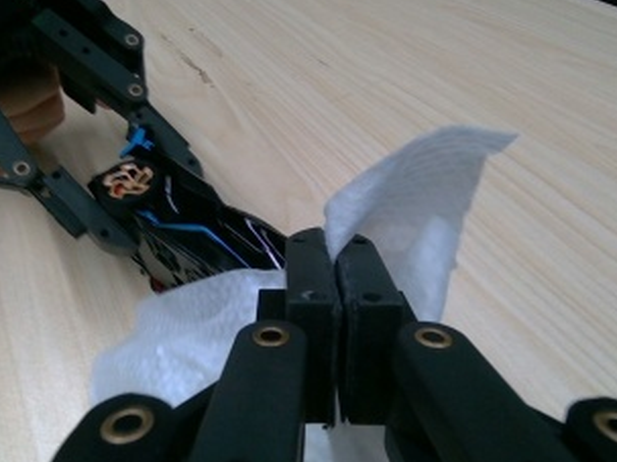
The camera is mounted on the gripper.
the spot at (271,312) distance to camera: 8.3 cm
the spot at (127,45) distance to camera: 17.5 cm
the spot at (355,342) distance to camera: 7.4 cm
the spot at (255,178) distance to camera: 24.2 cm
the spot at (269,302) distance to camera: 8.4 cm
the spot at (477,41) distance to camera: 34.5 cm
